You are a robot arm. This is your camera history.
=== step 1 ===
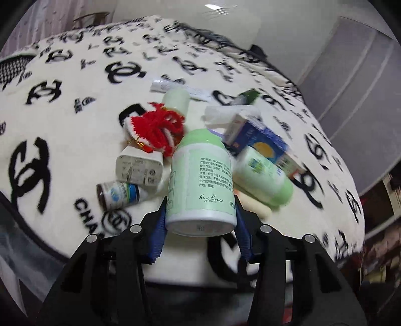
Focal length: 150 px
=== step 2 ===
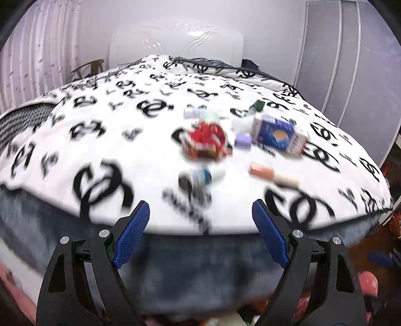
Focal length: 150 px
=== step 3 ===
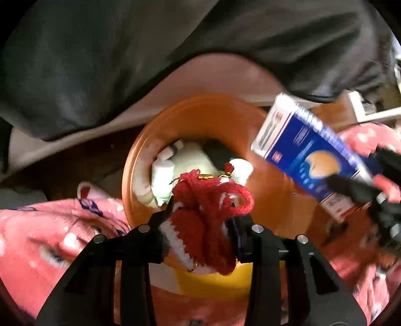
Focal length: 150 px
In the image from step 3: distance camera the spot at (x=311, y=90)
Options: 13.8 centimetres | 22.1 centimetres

13.8 centimetres

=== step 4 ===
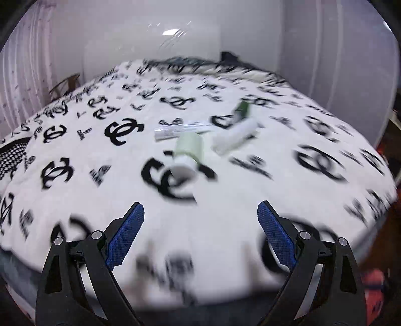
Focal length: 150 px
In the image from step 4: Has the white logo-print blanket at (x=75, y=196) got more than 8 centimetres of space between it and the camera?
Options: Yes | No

Yes

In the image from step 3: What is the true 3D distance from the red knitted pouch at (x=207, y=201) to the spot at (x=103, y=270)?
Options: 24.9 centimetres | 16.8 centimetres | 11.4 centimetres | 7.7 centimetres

7.7 centimetres

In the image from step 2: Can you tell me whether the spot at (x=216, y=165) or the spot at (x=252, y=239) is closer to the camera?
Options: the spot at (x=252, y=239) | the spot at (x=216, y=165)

the spot at (x=252, y=239)

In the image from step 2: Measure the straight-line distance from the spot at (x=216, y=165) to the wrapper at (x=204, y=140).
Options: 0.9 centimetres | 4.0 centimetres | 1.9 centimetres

4.0 centimetres

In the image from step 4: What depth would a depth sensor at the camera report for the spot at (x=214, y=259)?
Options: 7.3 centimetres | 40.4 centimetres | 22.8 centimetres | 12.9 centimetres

12.9 centimetres

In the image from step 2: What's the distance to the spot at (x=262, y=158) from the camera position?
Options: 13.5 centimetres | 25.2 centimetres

25.2 centimetres

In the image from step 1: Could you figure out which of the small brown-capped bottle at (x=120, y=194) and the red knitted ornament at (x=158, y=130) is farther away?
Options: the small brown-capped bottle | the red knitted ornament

the red knitted ornament

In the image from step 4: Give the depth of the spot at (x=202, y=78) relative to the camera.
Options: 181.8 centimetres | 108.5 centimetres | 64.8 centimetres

64.8 centimetres

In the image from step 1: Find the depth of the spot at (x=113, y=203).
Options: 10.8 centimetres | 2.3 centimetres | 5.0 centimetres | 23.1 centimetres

10.8 centimetres

